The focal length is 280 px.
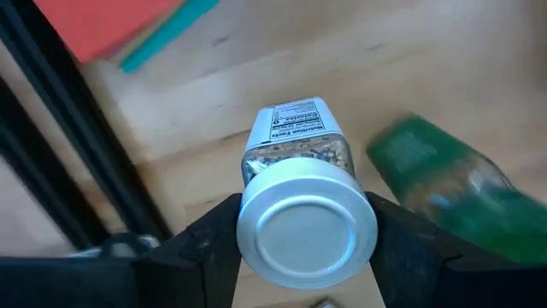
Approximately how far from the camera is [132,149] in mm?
208

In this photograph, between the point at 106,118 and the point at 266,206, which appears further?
the point at 106,118

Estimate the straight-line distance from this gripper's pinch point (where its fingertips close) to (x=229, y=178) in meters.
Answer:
0.115

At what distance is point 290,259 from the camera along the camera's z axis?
0.087 m

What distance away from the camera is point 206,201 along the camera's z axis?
22.5cm

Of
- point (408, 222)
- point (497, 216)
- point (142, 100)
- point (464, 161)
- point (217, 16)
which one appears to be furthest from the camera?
point (142, 100)

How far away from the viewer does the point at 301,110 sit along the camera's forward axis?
140mm

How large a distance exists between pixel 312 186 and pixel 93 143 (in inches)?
6.96

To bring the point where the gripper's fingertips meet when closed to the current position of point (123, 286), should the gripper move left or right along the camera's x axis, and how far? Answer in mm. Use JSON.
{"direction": "left", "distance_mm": 30}

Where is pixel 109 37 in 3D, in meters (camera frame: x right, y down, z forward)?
(-0.094, -0.068, 0.156)

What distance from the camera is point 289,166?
85 millimetres

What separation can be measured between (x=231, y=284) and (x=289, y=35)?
0.148m

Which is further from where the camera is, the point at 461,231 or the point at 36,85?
the point at 36,85

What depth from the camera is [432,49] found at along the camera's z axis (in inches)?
6.76

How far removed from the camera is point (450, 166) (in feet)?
0.397

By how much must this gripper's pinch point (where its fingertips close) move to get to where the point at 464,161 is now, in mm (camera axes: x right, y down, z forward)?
(72, -17, 10)

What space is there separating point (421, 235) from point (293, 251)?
0.121ft

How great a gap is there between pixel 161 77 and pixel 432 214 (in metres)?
0.176

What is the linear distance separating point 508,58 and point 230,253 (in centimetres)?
20.6

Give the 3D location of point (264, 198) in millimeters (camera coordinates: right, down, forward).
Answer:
(-3, 12, 81)

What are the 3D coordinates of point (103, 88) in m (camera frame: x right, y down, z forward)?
(-0.119, -0.047, 0.190)

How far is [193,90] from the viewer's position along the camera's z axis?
0.617 ft

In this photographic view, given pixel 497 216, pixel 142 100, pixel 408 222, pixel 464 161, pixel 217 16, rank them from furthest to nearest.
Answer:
1. pixel 142 100
2. pixel 217 16
3. pixel 464 161
4. pixel 497 216
5. pixel 408 222

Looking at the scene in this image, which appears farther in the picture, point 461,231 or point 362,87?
point 362,87

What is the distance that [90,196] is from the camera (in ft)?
0.729

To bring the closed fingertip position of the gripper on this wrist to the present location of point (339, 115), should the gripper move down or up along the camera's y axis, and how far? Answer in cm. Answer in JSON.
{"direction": "up", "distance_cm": 4.7}

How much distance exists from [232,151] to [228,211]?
0.406 ft
